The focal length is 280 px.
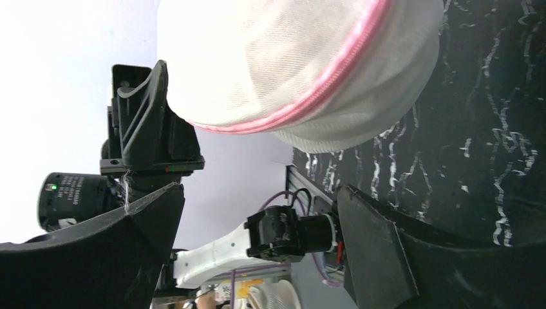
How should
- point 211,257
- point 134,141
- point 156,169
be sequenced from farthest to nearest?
1. point 211,257
2. point 156,169
3. point 134,141

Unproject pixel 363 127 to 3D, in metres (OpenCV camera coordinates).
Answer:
(0.043, -0.014, 0.133)

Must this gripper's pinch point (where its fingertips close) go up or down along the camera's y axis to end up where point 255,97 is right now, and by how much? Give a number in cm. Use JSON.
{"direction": "up", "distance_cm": 4.3}

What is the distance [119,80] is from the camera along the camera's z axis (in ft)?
0.929

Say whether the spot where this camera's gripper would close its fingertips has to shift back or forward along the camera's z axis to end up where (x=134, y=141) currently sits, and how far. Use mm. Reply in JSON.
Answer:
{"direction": "forward", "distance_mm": 46}

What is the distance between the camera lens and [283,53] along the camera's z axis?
108 mm

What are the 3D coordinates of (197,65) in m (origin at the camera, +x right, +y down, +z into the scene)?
(-0.037, -0.045, 0.136)

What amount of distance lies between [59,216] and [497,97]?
386mm

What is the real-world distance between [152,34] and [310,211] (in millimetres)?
531

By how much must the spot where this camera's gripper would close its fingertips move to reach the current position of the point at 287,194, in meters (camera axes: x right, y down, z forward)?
(0.047, 0.086, 0.626)

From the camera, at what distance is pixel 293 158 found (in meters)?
0.763

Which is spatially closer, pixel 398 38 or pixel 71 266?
pixel 71 266

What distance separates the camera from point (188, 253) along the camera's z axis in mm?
519

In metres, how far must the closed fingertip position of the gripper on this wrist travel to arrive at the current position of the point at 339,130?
0.052

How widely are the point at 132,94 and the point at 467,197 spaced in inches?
11.44

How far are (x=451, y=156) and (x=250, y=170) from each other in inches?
21.45

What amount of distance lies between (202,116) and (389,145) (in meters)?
0.266

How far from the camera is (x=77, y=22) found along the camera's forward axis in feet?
1.957

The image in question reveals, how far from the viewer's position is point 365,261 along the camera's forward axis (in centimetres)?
10.7

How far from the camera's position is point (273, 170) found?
29.97 inches

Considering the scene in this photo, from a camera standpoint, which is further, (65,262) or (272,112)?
(272,112)

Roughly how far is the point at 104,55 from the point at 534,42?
719mm

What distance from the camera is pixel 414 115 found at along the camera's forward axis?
11.61 inches

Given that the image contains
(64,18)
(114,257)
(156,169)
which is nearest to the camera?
(114,257)

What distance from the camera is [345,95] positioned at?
4.39 inches

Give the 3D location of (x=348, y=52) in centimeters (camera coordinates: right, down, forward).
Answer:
(2.6, -3.7, 9.7)

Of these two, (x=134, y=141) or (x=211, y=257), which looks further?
(x=211, y=257)
